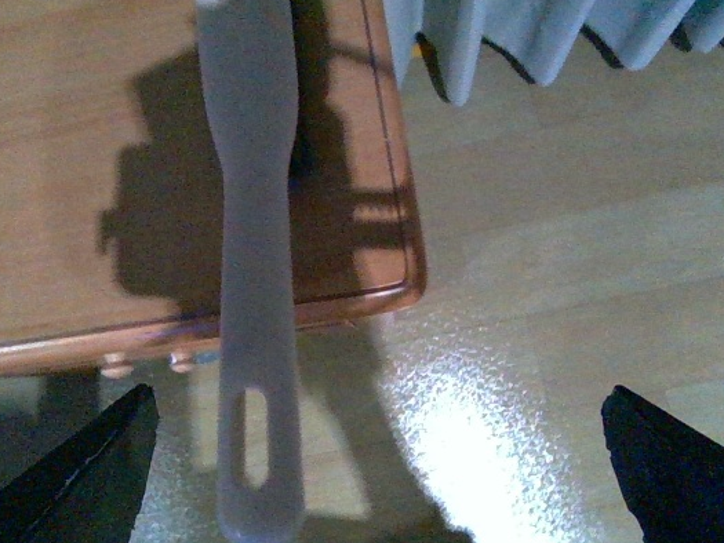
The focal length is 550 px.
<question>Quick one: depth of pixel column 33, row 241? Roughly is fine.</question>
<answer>Around 24 cm.</answer>
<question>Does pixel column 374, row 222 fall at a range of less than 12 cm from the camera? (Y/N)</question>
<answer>N</answer>
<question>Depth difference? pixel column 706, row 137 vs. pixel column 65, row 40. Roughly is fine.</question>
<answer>47 cm.</answer>
